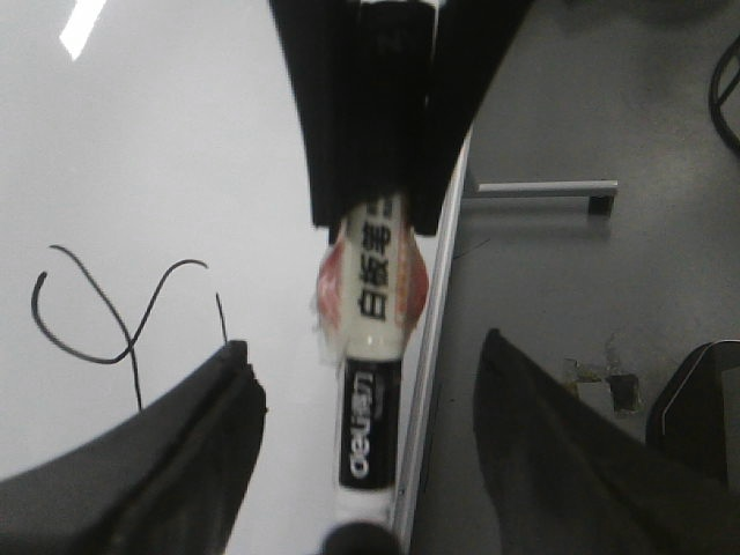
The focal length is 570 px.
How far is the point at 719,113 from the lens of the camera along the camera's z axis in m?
1.34

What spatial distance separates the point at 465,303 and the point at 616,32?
891mm

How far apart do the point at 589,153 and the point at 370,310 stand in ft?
4.63

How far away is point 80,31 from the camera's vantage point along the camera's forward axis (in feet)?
1.16

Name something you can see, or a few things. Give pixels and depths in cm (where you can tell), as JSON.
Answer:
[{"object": "metal bar", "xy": [544, 189], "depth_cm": 136.9}, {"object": "black cable", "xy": [715, 110]}]

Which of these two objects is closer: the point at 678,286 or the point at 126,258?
the point at 126,258

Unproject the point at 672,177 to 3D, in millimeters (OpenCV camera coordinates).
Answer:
(683, -169, 1296)

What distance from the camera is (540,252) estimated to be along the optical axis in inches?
51.99

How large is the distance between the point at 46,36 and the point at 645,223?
1220 millimetres

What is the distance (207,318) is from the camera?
36.7 cm

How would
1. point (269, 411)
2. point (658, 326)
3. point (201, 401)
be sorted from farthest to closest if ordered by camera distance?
1. point (658, 326)
2. point (269, 411)
3. point (201, 401)

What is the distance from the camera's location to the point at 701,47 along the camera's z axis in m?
1.46

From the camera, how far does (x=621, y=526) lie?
0.214ft

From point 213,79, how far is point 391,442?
0.34m

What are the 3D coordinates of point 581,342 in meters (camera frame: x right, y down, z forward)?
(0.433, 0.188, 1.176)

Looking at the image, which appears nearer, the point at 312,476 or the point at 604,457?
the point at 604,457

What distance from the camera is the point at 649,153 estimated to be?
134.9 cm

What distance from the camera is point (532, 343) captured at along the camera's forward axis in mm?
1214
